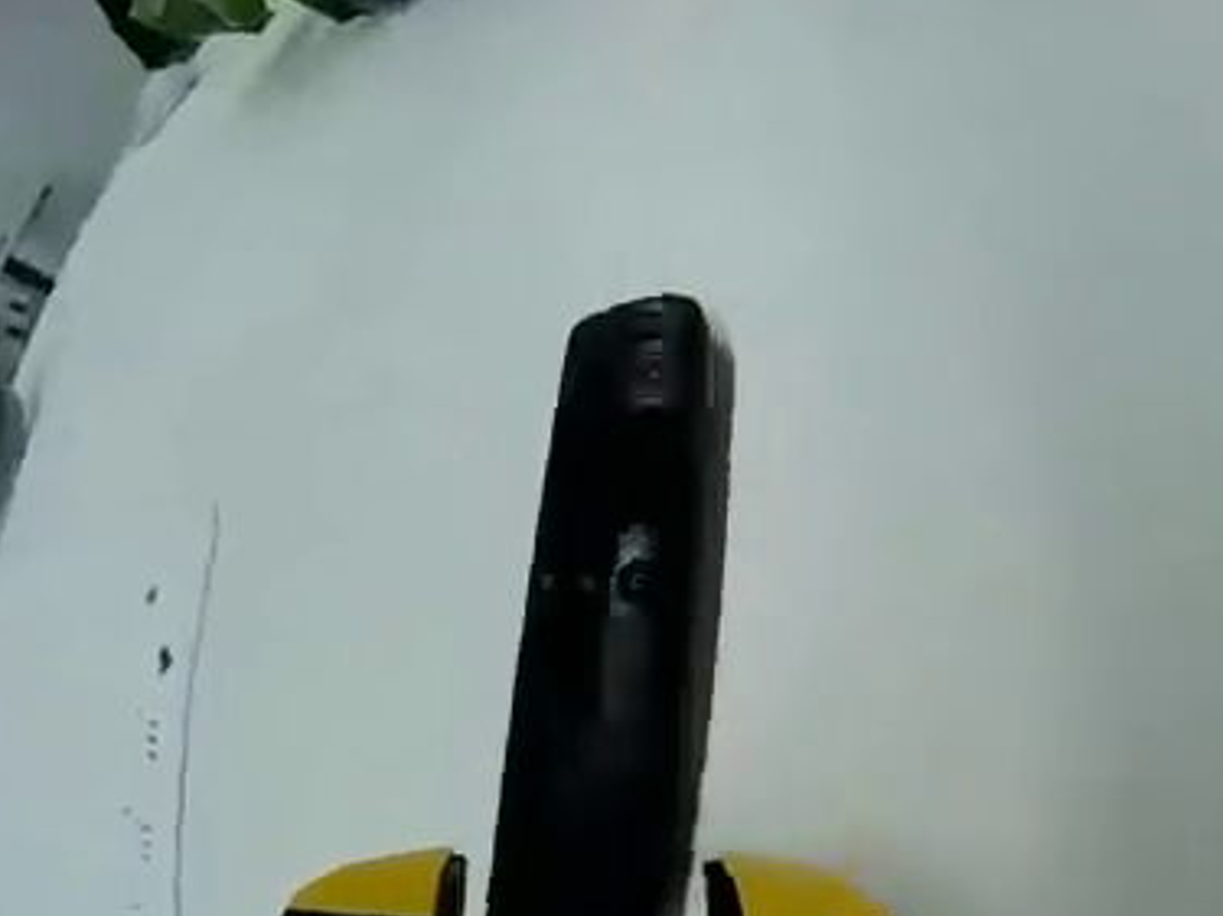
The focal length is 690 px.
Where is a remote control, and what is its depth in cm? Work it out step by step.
Position in the image: (618, 630)
Edge pixels: (524, 633), (715, 658)
Apparent size = √((715 - 524)² + (658 - 633)²) = 193 px
True size ≈ 4.0 cm
Depth = focal length × true size / apparent size = 690 × 4.0 / 193 = 14.3 cm
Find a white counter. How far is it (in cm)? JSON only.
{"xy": [1081, 330], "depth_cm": 12.3}
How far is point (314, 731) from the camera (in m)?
0.186
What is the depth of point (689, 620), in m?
0.137
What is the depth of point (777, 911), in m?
0.082
